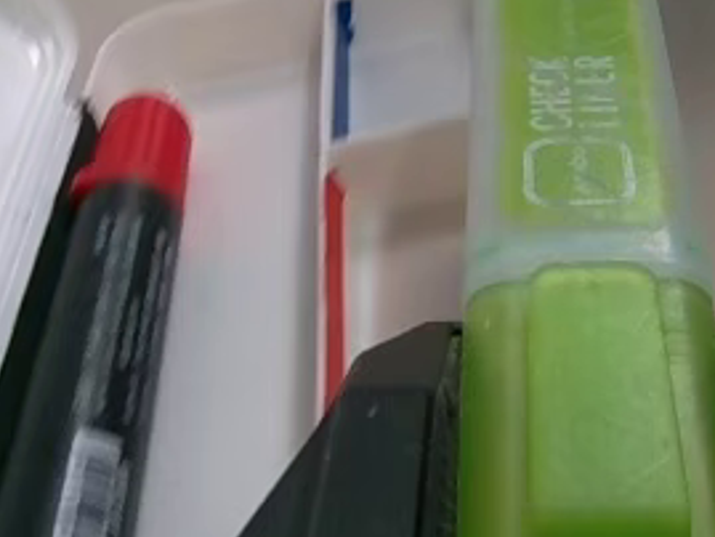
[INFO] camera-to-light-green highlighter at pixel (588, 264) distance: 102 mm
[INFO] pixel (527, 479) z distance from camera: 87 mm
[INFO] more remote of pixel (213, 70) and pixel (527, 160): Pixel (213, 70)
